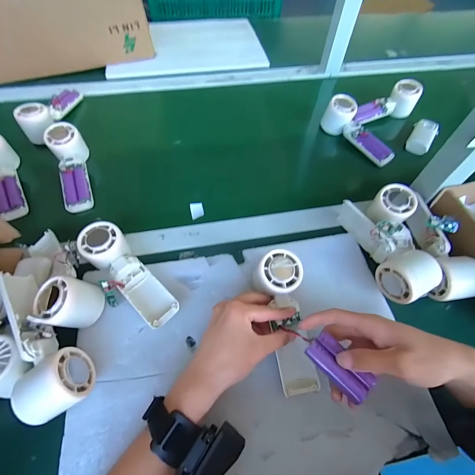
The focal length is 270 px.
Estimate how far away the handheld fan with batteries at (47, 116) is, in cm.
54.4
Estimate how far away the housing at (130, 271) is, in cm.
36.6
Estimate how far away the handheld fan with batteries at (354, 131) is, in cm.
54.7
